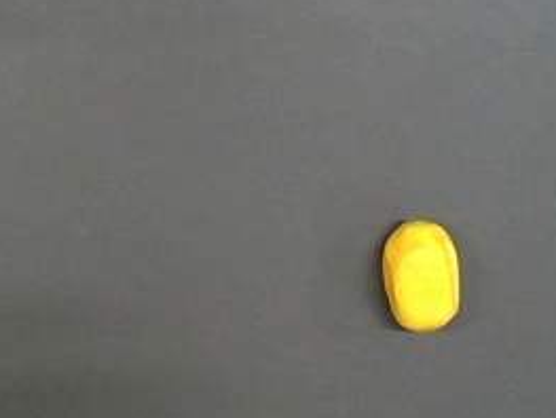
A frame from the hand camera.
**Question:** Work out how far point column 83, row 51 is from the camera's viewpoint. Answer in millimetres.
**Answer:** 575

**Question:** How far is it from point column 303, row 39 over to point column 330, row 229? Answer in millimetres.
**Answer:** 140

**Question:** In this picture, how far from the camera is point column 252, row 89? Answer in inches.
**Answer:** 23.1

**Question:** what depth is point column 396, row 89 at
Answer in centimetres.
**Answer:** 59.1

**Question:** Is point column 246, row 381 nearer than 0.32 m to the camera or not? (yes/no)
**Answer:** no

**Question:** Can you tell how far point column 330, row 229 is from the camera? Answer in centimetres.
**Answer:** 60.7

